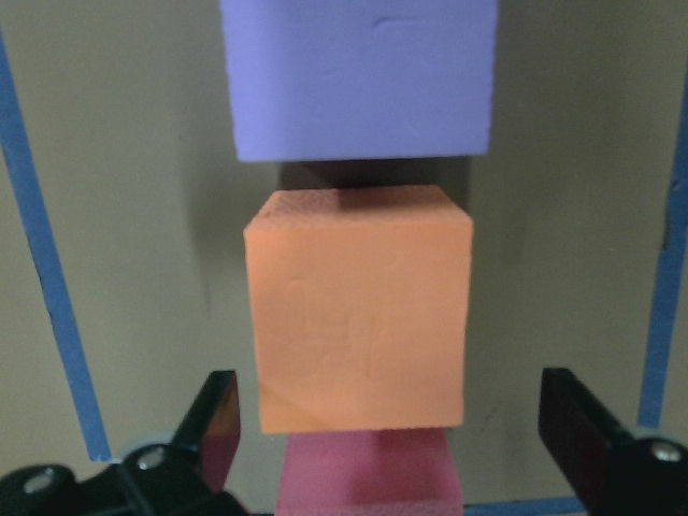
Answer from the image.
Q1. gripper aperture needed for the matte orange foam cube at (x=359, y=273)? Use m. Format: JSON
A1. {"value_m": 0.055}

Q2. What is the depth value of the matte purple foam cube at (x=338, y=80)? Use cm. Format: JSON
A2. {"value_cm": 11.2}

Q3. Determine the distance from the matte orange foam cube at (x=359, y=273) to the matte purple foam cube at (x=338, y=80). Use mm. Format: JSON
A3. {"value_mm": 47}

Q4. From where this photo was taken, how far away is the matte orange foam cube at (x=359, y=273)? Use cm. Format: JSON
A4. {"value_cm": 12.8}

